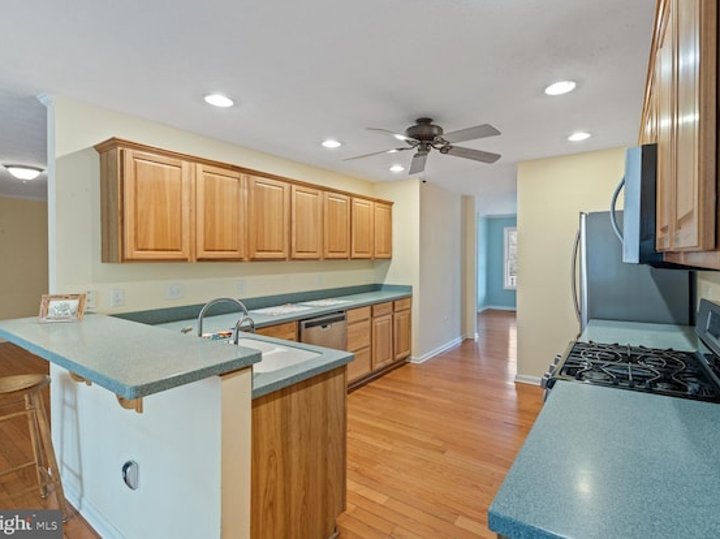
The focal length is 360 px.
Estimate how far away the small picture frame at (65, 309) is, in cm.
202.5
